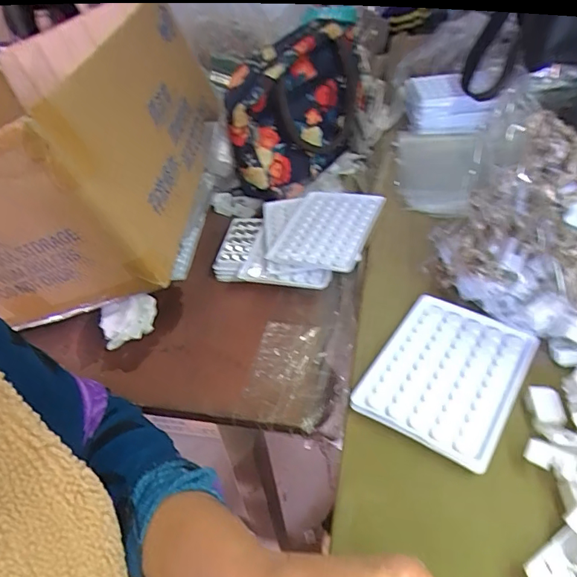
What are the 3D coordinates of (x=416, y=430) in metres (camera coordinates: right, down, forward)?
(0.084, 0.094, 0.314)

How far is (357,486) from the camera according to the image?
313 millimetres

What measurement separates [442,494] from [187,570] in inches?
6.25

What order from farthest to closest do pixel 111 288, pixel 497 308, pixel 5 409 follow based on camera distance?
pixel 111 288
pixel 497 308
pixel 5 409

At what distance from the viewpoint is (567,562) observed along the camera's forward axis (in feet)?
0.829

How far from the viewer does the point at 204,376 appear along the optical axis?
439 mm

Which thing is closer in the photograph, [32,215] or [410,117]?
[32,215]

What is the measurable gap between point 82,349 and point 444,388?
1.102 ft

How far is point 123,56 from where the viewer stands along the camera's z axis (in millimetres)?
577

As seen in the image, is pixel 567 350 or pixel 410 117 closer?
pixel 567 350

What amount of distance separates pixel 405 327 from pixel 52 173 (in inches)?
11.56

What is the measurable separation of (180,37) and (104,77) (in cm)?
10.7

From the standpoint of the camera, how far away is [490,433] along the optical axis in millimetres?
309

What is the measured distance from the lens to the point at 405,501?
30.2 centimetres

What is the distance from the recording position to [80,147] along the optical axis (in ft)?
1.194

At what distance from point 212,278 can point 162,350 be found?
10.4cm

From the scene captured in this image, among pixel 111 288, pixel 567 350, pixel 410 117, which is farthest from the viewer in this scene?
pixel 410 117

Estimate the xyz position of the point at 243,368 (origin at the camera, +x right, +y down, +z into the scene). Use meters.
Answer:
(-0.042, 0.074, 0.441)

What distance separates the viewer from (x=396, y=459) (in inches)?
12.45

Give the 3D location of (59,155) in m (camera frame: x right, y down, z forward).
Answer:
(-0.168, -0.098, 0.348)

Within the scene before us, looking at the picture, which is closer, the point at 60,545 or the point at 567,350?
the point at 60,545

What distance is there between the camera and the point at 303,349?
1.458ft

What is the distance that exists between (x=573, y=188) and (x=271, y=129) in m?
0.340
